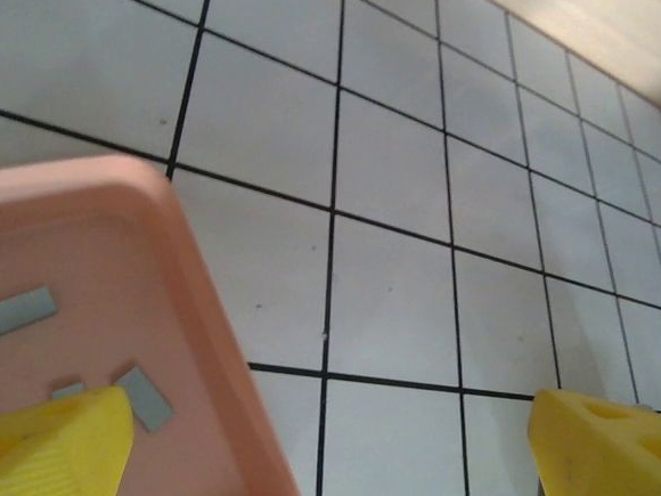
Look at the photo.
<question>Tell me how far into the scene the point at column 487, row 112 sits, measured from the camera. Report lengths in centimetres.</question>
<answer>40.6 cm</answer>
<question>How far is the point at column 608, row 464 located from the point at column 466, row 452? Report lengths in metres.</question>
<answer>0.232 m</answer>
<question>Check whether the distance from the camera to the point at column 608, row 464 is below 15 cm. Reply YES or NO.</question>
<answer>YES</answer>
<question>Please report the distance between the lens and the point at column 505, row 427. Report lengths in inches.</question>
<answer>11.8 in</answer>
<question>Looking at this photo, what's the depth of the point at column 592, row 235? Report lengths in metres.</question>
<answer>0.428 m</answer>
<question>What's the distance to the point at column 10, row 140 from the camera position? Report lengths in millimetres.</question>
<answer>205 mm</answer>
